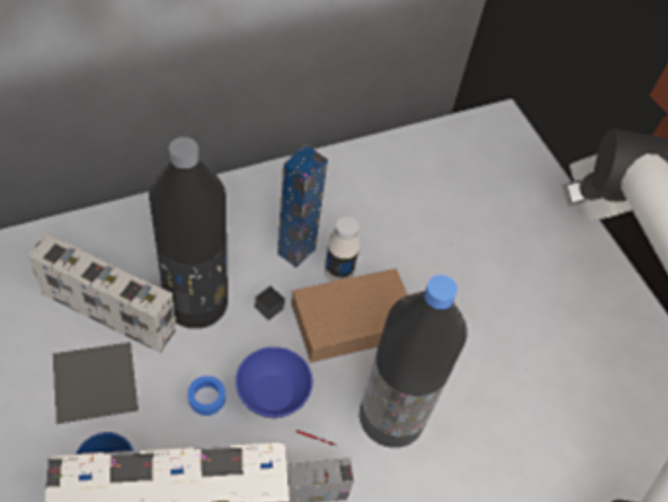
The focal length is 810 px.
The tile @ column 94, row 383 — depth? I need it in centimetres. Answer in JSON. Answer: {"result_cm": 103.3}
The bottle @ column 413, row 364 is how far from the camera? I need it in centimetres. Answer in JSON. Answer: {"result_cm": 84.2}
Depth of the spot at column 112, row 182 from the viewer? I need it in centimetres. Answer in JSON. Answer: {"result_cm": 141.1}
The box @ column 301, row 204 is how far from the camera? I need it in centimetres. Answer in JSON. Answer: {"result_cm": 105.1}
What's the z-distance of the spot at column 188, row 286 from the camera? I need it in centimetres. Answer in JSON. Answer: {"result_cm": 100.7}
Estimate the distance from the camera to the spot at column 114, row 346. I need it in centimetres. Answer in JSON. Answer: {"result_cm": 106.6}
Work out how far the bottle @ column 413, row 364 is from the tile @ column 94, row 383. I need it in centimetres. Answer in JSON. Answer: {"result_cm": 43.7}
